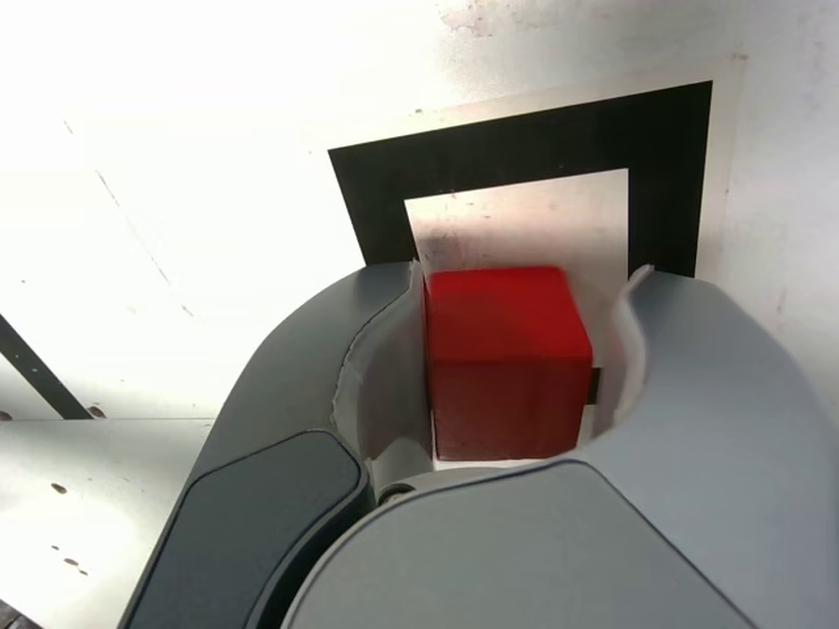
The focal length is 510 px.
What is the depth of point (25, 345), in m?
0.228
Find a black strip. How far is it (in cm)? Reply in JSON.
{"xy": [30, 372], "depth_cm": 24.1}
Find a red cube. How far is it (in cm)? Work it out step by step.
Position in the image: (507, 340)
Endpoints: (429, 366), (591, 360)
Size in the image = √((591 − 429)² + (366 − 360)²) = 162 px
Physical size ≈ 3.9 cm
Depth = focal length × physical size / size in the image = 510 × 3.9 / 162 = 12.3 cm
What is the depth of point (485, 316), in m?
0.137
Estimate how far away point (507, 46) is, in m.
0.121
